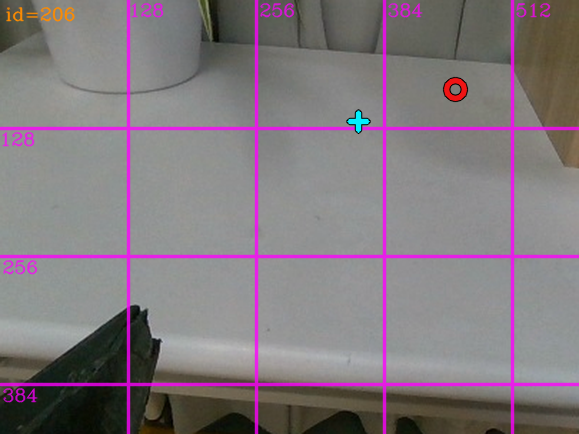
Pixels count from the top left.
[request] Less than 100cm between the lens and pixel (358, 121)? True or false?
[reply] true
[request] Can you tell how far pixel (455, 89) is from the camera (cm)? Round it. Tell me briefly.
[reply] I'd say 60cm.
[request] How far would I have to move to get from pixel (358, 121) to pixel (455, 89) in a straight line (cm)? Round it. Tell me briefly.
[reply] About 14cm apart.
